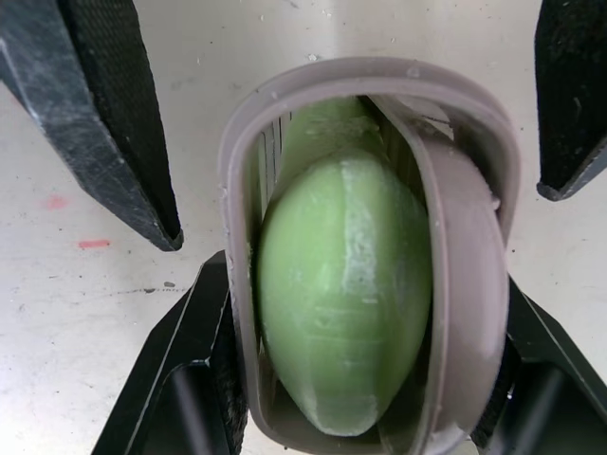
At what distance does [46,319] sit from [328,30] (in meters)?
0.15

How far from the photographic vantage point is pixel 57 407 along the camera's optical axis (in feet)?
0.50

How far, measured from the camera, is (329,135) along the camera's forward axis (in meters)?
0.07

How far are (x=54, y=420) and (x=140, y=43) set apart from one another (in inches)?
6.39

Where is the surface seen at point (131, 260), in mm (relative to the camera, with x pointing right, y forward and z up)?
(-63, 134, -12)

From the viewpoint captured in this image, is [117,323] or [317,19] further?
[117,323]

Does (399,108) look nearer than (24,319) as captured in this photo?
Yes

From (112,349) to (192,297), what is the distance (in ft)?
0.33

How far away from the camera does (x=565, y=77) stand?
0.07m

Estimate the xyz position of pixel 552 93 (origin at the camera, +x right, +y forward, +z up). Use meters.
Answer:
(0.049, 0.072, 0.027)

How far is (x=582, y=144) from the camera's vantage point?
0.221ft

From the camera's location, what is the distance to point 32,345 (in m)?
0.14

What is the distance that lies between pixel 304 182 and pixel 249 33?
0.245ft

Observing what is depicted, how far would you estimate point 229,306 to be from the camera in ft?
0.22

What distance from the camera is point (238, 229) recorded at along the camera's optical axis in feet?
0.21

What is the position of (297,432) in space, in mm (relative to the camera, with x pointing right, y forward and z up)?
(-1, 66, -37)

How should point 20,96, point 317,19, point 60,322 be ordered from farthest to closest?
point 60,322, point 317,19, point 20,96

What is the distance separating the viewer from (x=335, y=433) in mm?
59

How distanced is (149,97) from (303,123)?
1.25 inches

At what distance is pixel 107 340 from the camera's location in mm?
143

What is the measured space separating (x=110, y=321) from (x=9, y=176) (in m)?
0.06

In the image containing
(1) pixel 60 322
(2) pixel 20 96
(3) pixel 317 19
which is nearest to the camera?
(2) pixel 20 96

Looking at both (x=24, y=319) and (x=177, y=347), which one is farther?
(x=24, y=319)
